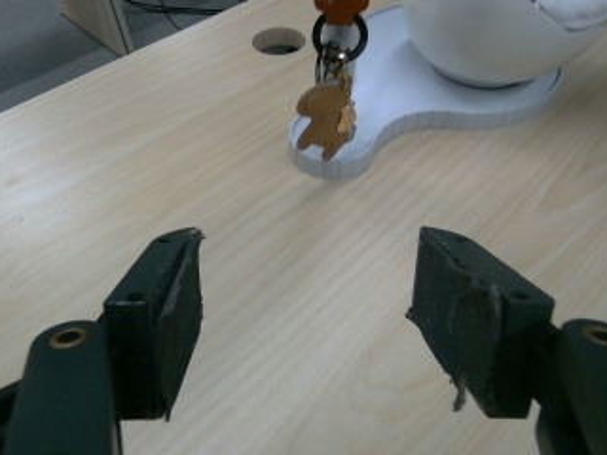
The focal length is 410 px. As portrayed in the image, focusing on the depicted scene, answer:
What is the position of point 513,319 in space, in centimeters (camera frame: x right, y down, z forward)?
(3.6, 1.6, 7.3)

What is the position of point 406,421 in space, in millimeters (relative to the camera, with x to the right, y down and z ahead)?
(45, 86, 185)

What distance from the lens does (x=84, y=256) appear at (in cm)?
23.1

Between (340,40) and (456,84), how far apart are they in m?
0.132

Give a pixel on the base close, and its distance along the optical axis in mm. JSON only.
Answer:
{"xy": [431, 90], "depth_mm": 305}

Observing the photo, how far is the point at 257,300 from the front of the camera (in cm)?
21.8

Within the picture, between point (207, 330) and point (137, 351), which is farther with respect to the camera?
point (207, 330)

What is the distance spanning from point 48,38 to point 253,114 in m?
1.738

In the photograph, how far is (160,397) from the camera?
0.072 metres

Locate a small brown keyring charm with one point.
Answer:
[329, 116]

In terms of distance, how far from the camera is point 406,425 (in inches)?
7.25

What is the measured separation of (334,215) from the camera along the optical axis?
0.254 m

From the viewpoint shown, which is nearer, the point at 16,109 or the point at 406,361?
the point at 406,361

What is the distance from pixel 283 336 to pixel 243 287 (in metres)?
0.035

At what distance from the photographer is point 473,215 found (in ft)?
0.838

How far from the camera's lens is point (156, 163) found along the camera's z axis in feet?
0.913

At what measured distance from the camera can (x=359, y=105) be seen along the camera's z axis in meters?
0.295

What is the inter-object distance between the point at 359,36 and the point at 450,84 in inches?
4.71

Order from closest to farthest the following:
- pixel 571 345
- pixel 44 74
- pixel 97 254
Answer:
pixel 571 345 → pixel 97 254 → pixel 44 74
